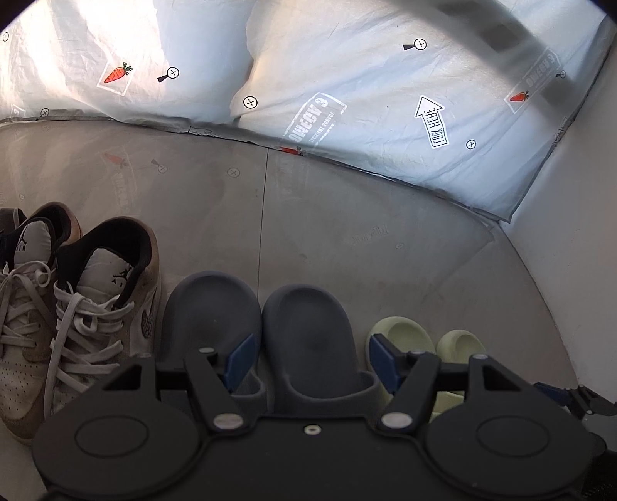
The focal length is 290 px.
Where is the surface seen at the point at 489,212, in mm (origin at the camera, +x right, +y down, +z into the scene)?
(588, -187, 818)

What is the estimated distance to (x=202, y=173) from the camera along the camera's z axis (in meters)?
0.46

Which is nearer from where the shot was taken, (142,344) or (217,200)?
(142,344)

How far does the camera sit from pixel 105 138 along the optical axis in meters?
0.44

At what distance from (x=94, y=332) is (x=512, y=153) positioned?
0.96 meters

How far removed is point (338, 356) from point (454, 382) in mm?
209

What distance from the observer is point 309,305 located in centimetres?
31.2

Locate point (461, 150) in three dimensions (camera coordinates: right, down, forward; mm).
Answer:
(379, -303, 622)

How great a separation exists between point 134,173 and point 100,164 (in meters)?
0.08

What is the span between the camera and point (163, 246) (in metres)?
0.33

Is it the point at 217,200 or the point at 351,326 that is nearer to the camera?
the point at 351,326

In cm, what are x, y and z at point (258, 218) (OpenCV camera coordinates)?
(-8.6, -7.5, 42.8)

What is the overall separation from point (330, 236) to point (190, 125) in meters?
0.41

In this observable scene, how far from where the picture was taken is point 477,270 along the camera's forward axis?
57.2 centimetres

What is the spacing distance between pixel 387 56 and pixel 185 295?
1.881 ft

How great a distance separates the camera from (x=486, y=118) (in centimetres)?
53.8

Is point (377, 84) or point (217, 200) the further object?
point (377, 84)

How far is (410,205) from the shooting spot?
65.3 centimetres

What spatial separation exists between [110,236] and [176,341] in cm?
12.0

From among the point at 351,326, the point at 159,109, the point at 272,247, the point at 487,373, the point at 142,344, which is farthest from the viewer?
the point at 159,109

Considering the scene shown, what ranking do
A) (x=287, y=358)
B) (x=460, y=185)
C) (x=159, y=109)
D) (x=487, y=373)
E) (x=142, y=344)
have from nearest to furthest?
1. (x=487, y=373)
2. (x=142, y=344)
3. (x=287, y=358)
4. (x=159, y=109)
5. (x=460, y=185)

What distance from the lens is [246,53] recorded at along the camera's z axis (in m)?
0.44

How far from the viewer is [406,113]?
0.56 metres
